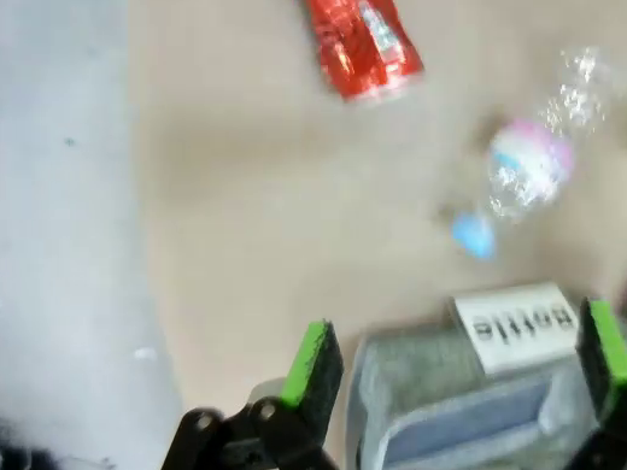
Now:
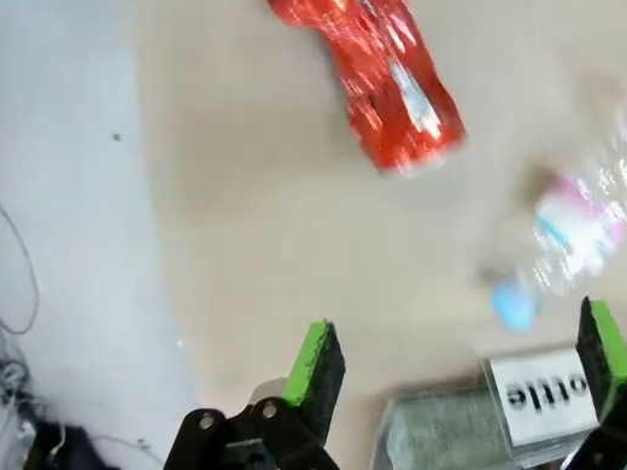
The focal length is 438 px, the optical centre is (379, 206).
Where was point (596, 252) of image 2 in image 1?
[543, 174]
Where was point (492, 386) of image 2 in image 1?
[459, 322]
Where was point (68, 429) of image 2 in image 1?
[34, 452]
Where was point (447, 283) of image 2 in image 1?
[411, 219]
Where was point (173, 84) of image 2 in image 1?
[167, 34]
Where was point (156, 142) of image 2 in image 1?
[148, 86]
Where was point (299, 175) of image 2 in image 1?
[277, 114]
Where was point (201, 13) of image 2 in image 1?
out of view
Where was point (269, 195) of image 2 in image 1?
[249, 134]
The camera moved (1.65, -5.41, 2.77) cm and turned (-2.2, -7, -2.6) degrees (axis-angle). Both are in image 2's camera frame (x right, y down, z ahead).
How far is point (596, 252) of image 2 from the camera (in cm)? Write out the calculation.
In image 1: (543, 174)
Lens distortion: too large to triangulate
Depth by eye ≈ 24.1 cm
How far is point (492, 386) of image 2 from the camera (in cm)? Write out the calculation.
In image 1: (459, 322)
Lens distortion: too large to triangulate
Depth by eye ≈ 32.0 cm
